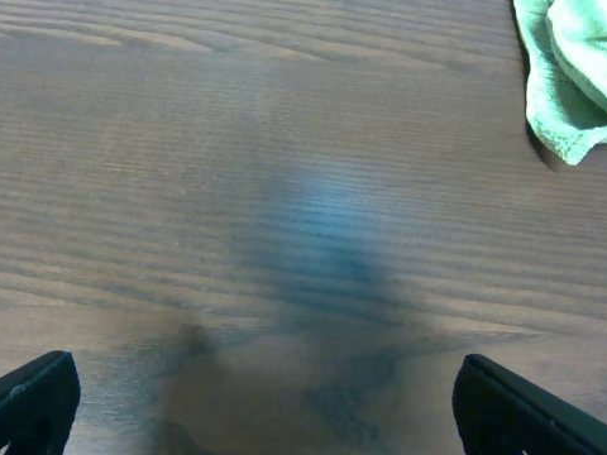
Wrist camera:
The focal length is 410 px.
[request] gripper has to go left to reach the cloth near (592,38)? Write 1 for yes and 0 for no.
[reply] 0
[request] Would the gripper still be short of the cloth after advancing 400mm in the direction it points? Write 1 for yes and 0 for no.
[reply] 0
